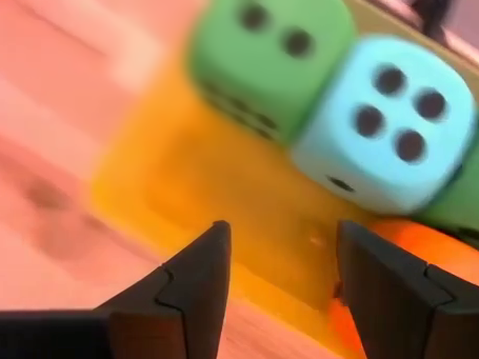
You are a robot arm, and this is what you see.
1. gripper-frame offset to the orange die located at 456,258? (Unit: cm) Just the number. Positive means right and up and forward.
+9.2, -4.3, +5.6
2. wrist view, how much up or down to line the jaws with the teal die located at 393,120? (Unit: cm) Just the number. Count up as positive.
+2.4
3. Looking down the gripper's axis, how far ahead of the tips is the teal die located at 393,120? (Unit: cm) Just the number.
8.2
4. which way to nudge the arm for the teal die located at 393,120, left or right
right
